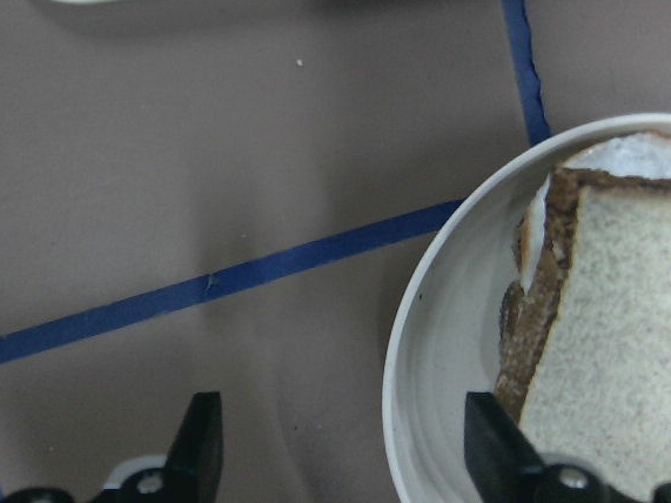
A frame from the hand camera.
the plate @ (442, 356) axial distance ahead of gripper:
54 millimeters
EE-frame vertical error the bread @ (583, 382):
2 millimeters up
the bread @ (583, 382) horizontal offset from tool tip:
83 millimeters right
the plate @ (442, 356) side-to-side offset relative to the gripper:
44 millimeters right
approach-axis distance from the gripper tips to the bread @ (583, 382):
22 millimeters
